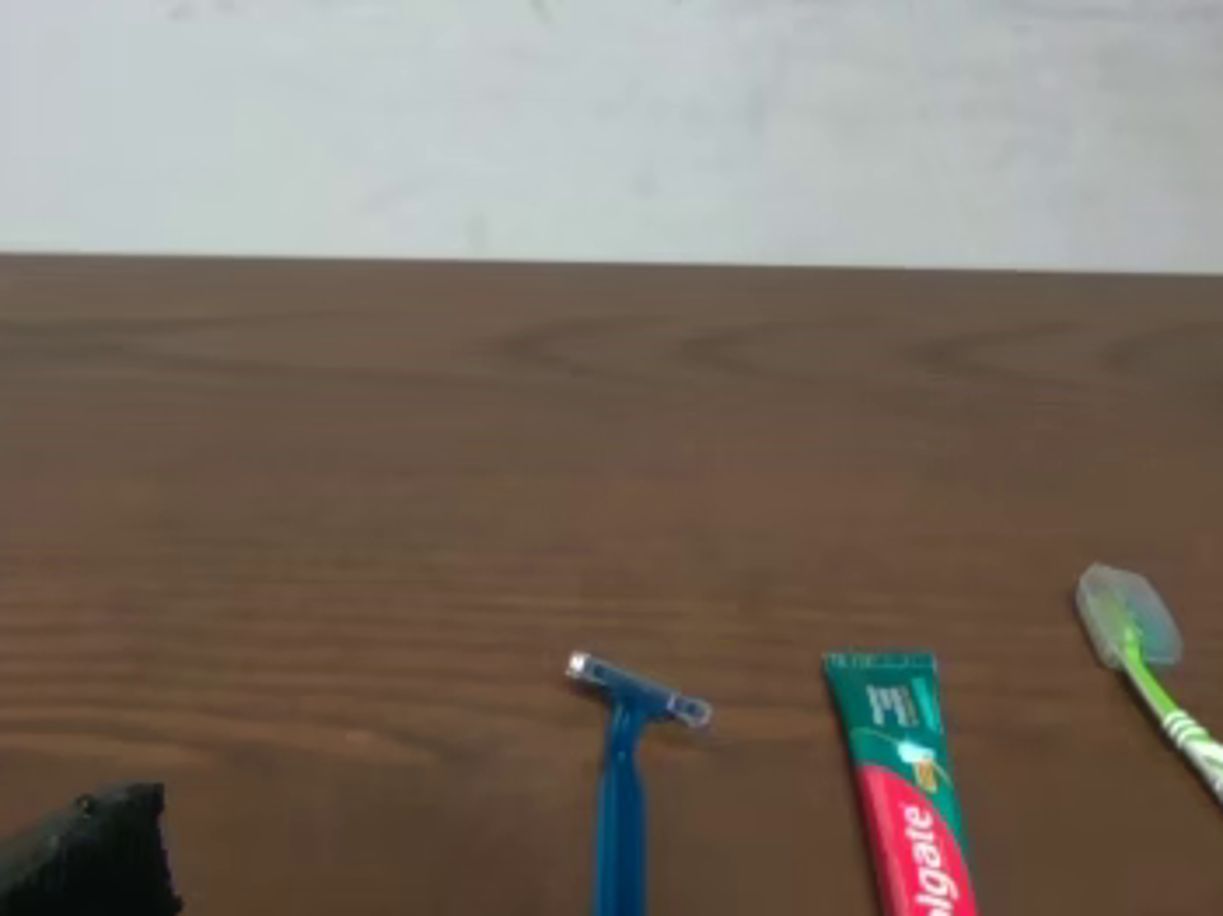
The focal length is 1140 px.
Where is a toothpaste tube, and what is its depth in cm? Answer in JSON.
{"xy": [878, 680], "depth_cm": 34.1}
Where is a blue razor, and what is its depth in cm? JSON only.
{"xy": [637, 697], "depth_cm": 33.9}
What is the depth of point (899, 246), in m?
0.626
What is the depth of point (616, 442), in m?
0.467
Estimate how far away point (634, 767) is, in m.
0.320
